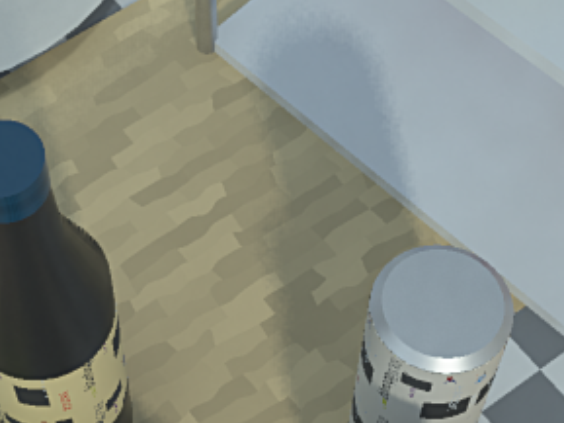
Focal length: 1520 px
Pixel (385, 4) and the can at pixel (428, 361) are two hundred eighty-three millimetres apart.
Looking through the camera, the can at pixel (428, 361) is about five hundred sixty-nine millimetres away.
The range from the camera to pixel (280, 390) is seven hundred four millimetres.
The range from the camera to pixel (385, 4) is eight hundred one millimetres.
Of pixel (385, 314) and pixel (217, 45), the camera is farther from pixel (217, 45).
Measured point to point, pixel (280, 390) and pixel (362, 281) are sixty-eight millimetres apart.
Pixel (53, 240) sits five hundred twenty-eight millimetres from the camera.
